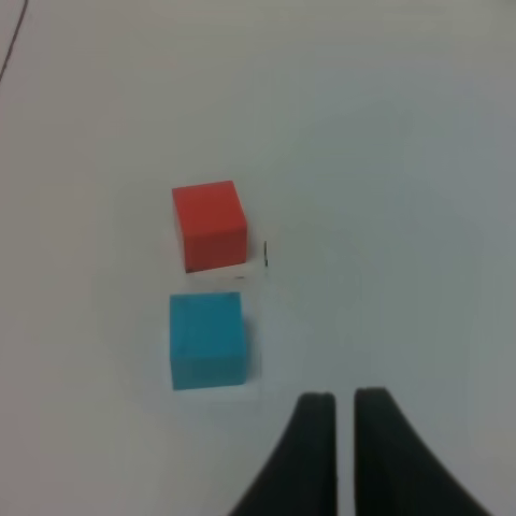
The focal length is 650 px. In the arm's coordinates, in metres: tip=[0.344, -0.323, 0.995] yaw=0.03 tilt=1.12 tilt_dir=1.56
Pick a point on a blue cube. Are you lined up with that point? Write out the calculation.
Blue cube: pixel (209, 349)
Spot straight below the gripper: below the image
Error right in the image ≈ -0.038 m
Error up in the image ≈ 0.141 m
Image right, in the arm's axes = (cos(yaw), sin(yaw)) = (cos(0.03), sin(0.03)) = (1.000, 0.030)
Image up, in the arm's axes = (-sin(yaw), cos(yaw)) = (-0.030, 1.000)
Move = error right * image right + error up * image up = -0.038 * (1.000, 0.030) + 0.141 * (-0.030, 1.000) = (-0.042, 0.140) m
Goal = tip + move = (0.344, -0.323) + (-0.042, 0.140) = (0.302, -0.183) m
Distance to move = sqrt((-0.042)^2 + 0.140^2) = 0.146 m
Lined up (within 0.02 m)? 0.146 >= 0.02, so no
